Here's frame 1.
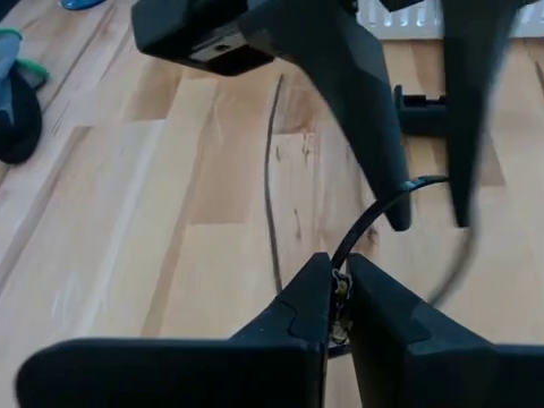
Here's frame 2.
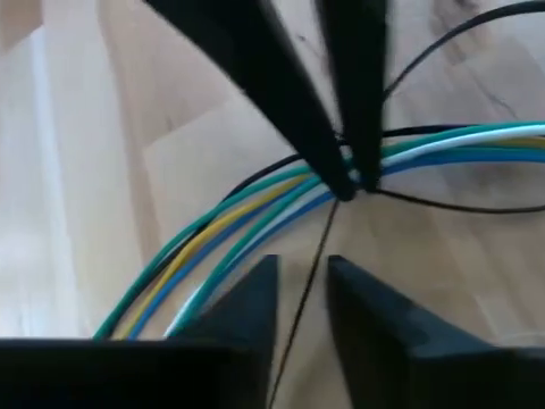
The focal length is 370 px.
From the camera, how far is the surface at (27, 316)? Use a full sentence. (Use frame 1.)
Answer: Relative to the camera, the surface at (27, 316) sits at a depth of 24.4 centimetres.
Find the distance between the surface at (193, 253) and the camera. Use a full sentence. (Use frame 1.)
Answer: The image puts the surface at (193, 253) at a depth of 24.9 centimetres.
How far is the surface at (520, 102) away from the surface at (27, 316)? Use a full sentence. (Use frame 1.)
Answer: The surface at (27, 316) lies at a distance from the surface at (520, 102) of about 38.0 centimetres.
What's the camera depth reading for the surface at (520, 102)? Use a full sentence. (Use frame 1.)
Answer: Along the camera's viewing axis, the surface at (520, 102) is 26.8 centimetres out.
